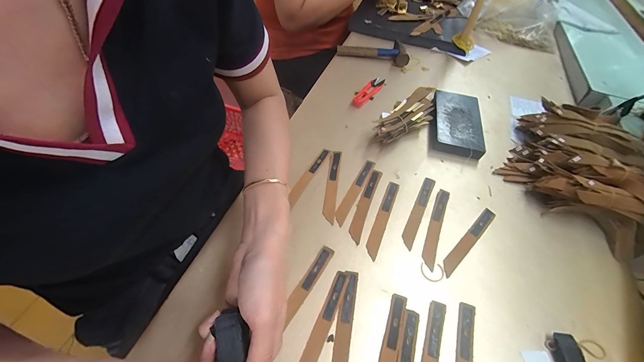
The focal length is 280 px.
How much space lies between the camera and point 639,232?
37.0cm

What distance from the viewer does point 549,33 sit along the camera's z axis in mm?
714

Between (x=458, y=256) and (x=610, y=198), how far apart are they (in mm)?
215

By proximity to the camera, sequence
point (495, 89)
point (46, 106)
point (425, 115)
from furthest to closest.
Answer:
point (495, 89) > point (425, 115) > point (46, 106)

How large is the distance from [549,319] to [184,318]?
1.323ft

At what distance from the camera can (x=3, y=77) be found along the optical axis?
0.147 metres

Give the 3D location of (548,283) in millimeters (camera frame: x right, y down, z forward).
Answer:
(275, 125, 341)

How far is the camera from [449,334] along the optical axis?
30.3 centimetres

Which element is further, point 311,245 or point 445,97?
point 445,97

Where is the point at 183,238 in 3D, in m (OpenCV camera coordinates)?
(-0.167, 0.070, 0.338)

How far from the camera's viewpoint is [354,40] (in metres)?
0.700

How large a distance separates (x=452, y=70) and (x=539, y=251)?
1.447 feet

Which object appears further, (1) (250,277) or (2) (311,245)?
(2) (311,245)

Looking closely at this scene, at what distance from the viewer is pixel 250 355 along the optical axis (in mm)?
208

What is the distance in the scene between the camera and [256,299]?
0.696ft

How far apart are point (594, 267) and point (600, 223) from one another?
73 millimetres

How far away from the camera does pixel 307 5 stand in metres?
0.665

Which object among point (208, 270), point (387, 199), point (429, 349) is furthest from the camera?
point (387, 199)

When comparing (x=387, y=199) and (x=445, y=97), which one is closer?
(x=387, y=199)

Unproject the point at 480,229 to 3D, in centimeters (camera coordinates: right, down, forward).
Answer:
(21.9, 6.8, 38.9)

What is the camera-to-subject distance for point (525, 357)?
0.967ft

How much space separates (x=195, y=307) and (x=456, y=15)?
2.952 ft

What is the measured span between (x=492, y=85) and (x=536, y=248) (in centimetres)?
40.1
